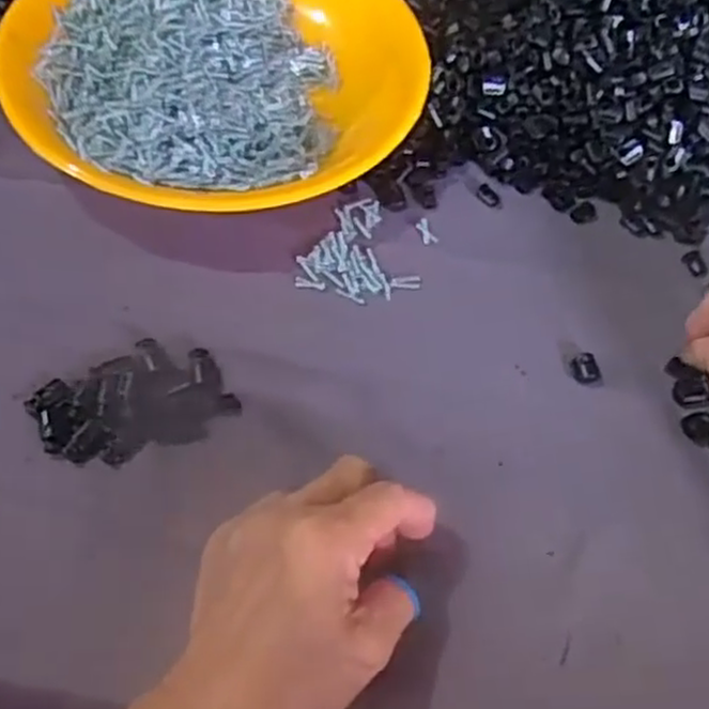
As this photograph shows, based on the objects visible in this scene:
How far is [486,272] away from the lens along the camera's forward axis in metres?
0.447

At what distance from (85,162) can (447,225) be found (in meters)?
0.201

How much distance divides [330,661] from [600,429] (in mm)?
189

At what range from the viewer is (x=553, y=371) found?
414 millimetres

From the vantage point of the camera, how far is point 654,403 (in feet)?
1.332

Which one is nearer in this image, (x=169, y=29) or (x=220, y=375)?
(x=220, y=375)

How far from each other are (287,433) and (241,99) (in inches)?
7.86

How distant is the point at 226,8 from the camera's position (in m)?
0.477

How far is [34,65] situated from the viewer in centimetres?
45.4

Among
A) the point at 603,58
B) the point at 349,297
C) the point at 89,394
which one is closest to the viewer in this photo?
the point at 89,394

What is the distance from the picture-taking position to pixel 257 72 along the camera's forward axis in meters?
0.469

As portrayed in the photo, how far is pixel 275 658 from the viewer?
10.83 inches

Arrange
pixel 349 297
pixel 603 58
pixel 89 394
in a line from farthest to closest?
pixel 603 58 → pixel 349 297 → pixel 89 394

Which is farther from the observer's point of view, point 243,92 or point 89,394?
point 243,92

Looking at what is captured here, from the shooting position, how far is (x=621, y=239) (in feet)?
1.528

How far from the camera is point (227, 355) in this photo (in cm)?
39.4

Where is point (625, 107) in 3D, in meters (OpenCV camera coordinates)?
(0.162, -0.148, 0.480)

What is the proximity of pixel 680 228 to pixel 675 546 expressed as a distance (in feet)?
0.626

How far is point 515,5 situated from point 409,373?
10.96 inches

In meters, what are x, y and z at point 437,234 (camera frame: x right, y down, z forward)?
(0.047, -0.068, 0.454)

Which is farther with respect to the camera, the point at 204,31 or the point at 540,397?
the point at 204,31

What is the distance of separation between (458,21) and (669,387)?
0.275 meters

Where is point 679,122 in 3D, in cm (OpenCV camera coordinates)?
(19.5, -13.9, 48.2)
